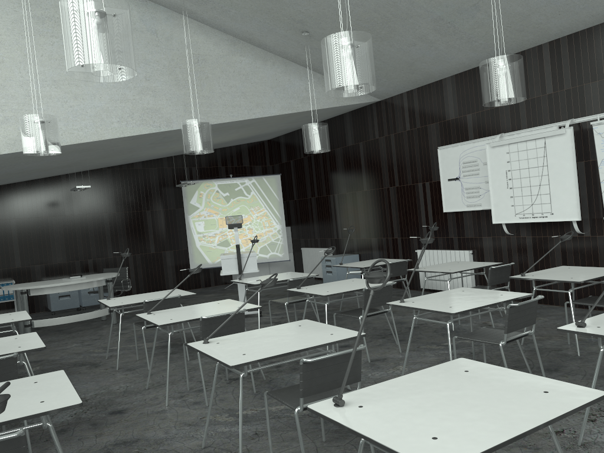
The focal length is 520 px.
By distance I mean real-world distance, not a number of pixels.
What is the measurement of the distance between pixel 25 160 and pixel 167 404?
14.5 feet

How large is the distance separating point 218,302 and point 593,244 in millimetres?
4377

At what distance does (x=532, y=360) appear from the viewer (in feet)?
14.7

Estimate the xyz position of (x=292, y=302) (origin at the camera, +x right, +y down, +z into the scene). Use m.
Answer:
(-0.11, 0.88, 6.06)

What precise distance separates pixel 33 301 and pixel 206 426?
25.2 feet

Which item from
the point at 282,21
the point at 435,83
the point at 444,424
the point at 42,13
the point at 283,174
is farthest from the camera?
the point at 283,174

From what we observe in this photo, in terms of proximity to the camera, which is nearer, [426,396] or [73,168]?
[426,396]

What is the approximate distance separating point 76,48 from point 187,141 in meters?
3.40

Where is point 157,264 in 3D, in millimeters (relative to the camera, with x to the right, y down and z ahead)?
(-3002, 789, 10845)

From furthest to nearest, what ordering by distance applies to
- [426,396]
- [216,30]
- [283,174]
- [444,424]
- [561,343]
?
1. [283,174]
2. [216,30]
3. [561,343]
4. [426,396]
5. [444,424]

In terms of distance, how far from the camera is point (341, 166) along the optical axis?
1006 centimetres

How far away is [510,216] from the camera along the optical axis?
22.1 ft

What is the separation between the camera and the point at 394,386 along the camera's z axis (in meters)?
2.21

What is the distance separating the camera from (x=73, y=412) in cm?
415

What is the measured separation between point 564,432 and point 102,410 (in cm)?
332

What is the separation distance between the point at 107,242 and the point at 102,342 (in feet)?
13.5

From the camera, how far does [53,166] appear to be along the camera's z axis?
26.9ft

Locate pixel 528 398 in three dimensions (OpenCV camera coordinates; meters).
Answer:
(0.85, 0.64, 1.96)

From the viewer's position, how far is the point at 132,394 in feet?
14.7

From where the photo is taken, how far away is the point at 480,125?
7.29m

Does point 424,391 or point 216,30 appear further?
point 216,30

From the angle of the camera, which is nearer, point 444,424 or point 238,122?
point 444,424

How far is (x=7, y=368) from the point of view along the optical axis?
10.7ft
